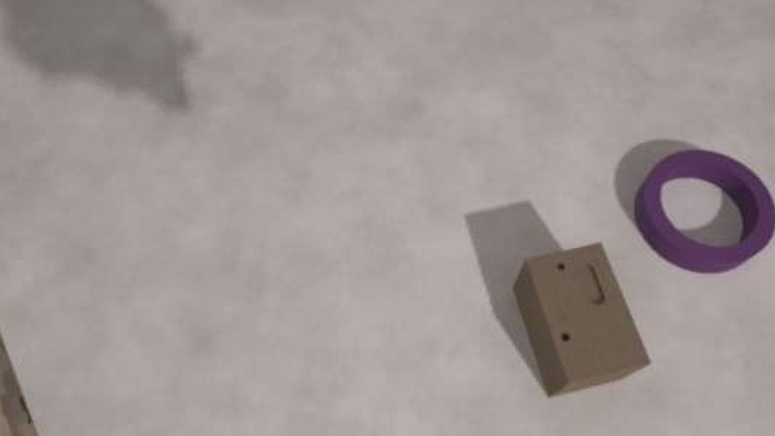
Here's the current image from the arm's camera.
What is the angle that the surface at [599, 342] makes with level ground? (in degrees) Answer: 0
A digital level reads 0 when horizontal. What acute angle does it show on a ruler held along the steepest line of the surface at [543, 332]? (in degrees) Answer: 89
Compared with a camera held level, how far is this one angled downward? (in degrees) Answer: 63
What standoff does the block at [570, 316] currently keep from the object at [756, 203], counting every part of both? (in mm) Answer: 64
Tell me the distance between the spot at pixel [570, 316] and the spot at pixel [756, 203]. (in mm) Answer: 202
